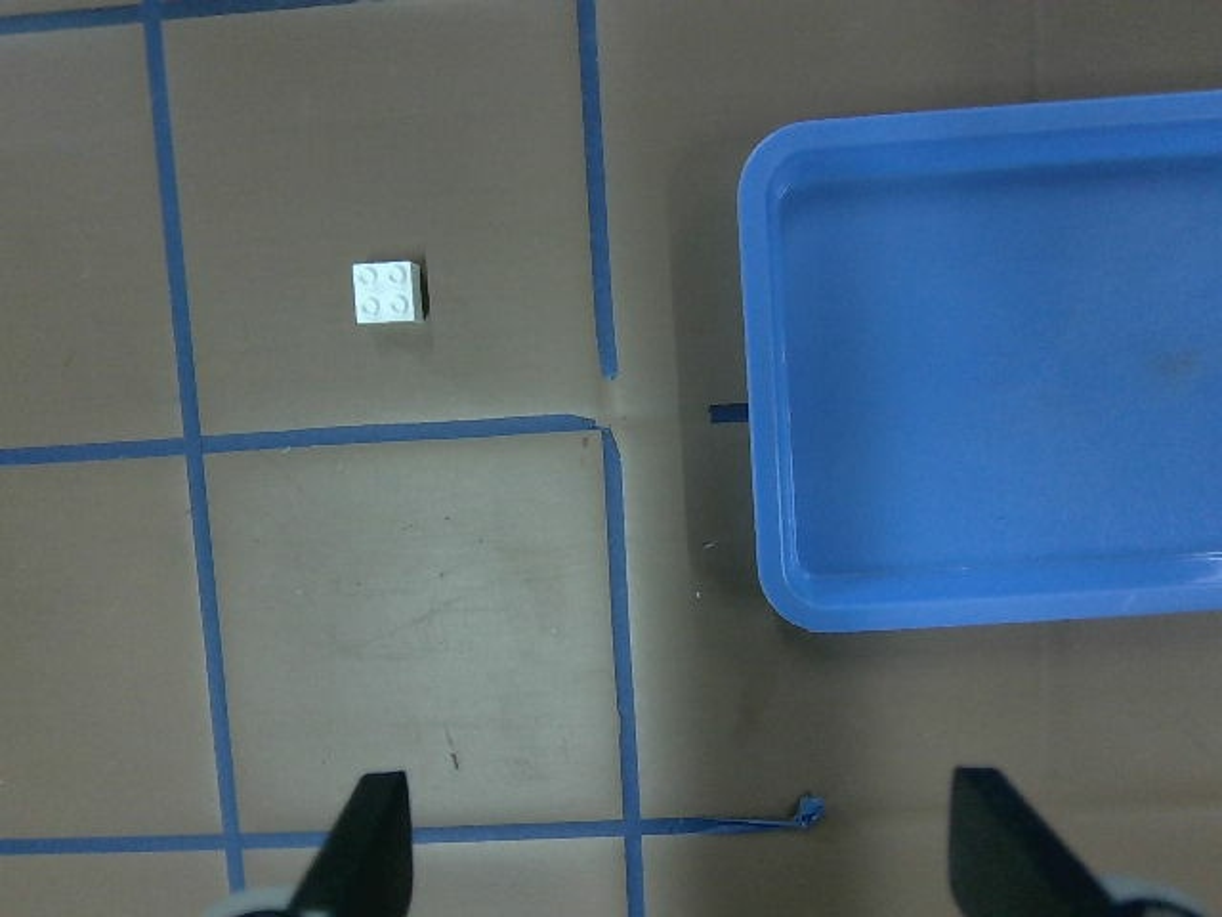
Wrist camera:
A grasp on the small white block seen at 388,295 requires a jaw opening of about 3.5 centimetres.
In camera coordinates, the small white block seen at 388,295 has a depth of 47.7 centimetres.
